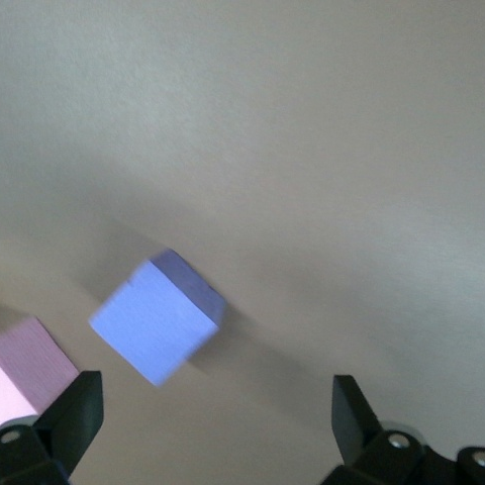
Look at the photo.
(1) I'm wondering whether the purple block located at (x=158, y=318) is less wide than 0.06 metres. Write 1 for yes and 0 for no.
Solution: 0
